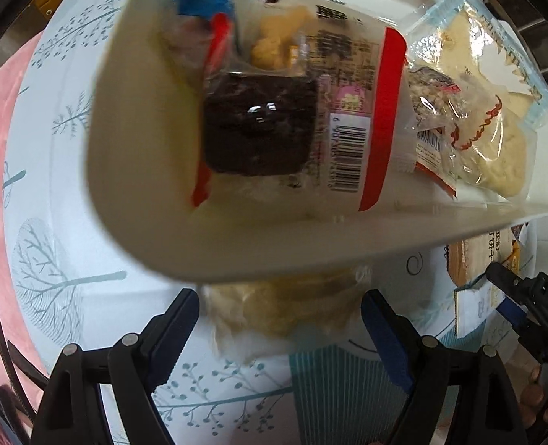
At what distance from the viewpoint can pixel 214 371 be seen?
3.92 inches

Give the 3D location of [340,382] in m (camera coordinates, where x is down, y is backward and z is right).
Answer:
(0.092, -0.109, 0.038)

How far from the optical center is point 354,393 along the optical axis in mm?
111

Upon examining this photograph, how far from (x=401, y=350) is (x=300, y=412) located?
8.5cm

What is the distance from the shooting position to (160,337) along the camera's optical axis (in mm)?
70

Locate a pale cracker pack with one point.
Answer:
(497, 124)

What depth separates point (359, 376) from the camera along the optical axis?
0.364 feet

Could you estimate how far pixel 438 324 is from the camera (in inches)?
4.56

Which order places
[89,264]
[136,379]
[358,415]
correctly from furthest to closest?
1. [358,415]
2. [89,264]
3. [136,379]

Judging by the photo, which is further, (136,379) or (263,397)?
(263,397)

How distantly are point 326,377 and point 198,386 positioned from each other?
0.229 feet

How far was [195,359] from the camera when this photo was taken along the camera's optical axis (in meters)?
0.098

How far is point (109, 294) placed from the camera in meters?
0.090

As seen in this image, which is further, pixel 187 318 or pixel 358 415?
pixel 358 415

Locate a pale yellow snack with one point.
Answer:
(279, 307)

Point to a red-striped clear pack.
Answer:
(352, 97)

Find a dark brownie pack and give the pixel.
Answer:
(258, 124)

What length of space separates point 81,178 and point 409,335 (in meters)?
0.161

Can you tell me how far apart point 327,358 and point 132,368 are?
95mm

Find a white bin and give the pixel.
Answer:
[134,216]

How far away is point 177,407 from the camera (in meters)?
0.095

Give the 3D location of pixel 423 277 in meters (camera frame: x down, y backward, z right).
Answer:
(0.031, -0.113, 0.086)
